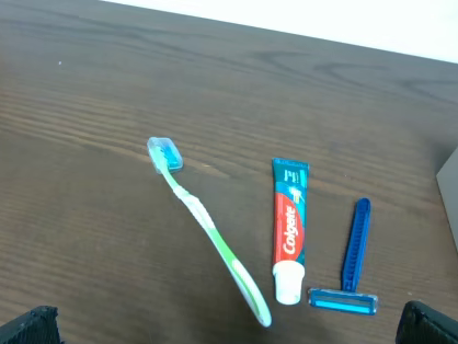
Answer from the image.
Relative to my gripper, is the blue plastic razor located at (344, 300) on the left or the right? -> Hmm, right.
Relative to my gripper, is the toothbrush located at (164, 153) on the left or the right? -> Hmm, left.
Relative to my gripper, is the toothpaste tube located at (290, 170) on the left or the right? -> Hmm, right.
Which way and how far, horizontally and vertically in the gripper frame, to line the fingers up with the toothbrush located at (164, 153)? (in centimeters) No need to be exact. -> It's 5 centimeters left and 3 centimeters down in the gripper's frame.
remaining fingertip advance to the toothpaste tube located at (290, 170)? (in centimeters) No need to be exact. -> 23 centimeters in the pointing direction.
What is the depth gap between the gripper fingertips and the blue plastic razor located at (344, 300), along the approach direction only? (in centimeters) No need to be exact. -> Looks like 12 centimeters.
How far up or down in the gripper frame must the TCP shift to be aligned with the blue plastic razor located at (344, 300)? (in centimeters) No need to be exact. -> The gripper should go 10 centimeters down.
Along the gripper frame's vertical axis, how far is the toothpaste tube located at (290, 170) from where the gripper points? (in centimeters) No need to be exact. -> It's 5 centimeters down.
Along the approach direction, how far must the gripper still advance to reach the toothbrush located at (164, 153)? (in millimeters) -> 232 millimeters or so.
